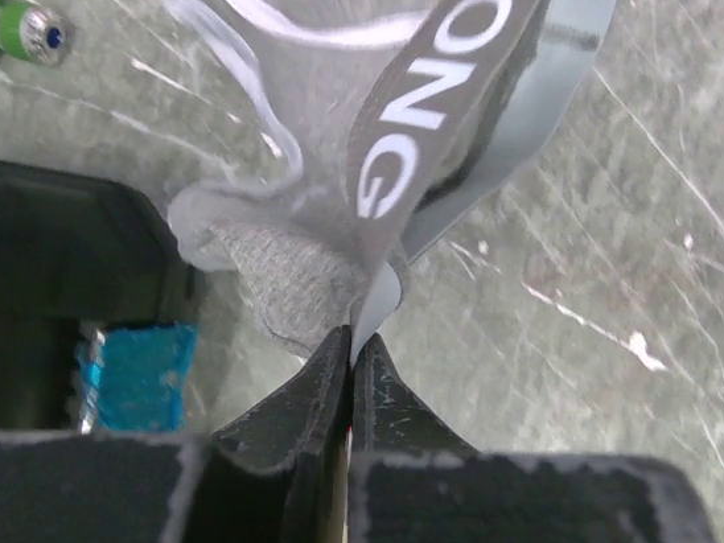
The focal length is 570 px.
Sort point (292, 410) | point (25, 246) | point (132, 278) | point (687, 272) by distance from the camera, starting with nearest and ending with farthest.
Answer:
point (292, 410) → point (25, 246) → point (132, 278) → point (687, 272)

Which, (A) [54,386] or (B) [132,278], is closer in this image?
(A) [54,386]

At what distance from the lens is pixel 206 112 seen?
1.362 ft

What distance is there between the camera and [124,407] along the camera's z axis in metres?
0.283

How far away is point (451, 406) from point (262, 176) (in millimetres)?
210

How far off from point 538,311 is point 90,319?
0.280m

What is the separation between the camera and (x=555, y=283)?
1.290 ft

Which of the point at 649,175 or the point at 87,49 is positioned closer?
the point at 649,175

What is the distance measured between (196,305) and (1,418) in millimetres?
189

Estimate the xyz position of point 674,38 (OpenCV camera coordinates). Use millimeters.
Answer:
(220, -163, 391)

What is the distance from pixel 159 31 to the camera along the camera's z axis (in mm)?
419

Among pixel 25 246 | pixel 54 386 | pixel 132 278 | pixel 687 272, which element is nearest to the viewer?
pixel 25 246

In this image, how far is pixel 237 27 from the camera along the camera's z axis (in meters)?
0.414

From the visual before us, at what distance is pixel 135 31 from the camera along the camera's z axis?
1.380ft

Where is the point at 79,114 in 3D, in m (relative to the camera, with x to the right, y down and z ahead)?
(-0.205, -0.115, 0.422)

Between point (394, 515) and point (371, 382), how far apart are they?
7.2cm

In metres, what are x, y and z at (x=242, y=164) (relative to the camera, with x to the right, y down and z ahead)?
(-0.085, -0.076, 0.412)

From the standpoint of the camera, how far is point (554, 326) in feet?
1.288

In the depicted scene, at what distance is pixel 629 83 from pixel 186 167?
31.9 cm

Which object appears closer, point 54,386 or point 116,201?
point 54,386

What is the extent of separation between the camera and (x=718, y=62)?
38.8 cm

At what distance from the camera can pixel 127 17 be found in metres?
0.421

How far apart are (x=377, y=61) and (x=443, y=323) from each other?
189mm
